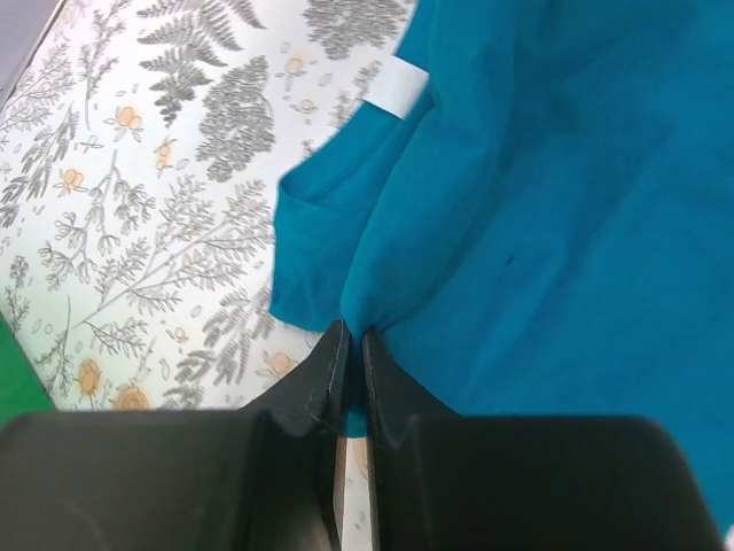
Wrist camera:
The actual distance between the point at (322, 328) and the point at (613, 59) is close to 17 cm.
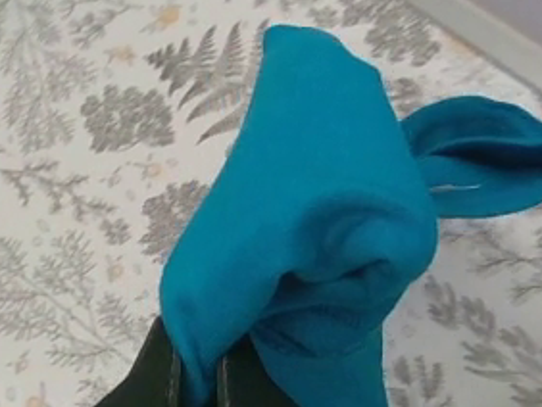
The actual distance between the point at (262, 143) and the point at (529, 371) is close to 33 cm.
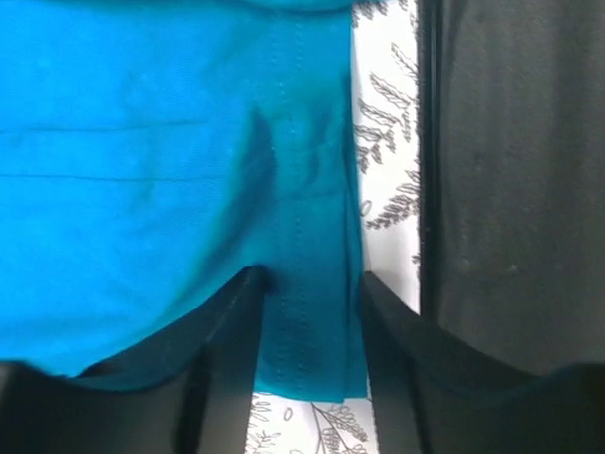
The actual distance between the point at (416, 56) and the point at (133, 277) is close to 11 cm.
